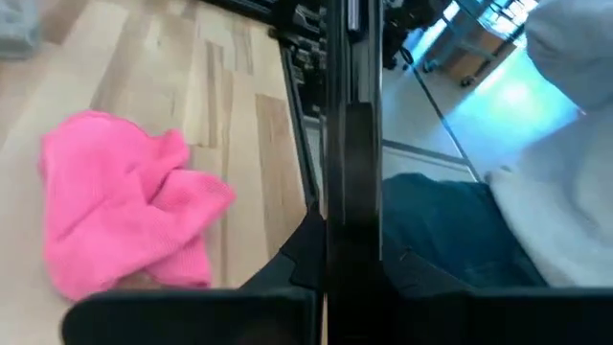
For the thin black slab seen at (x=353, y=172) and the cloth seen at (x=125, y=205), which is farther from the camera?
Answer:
cloth
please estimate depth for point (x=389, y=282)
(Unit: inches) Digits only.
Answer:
2.4
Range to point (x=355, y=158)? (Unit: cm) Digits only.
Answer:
6.4
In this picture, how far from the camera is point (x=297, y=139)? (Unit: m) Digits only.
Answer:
0.412
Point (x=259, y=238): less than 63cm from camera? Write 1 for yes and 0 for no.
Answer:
1
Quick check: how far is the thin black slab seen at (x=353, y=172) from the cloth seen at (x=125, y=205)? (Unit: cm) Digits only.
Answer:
20.7
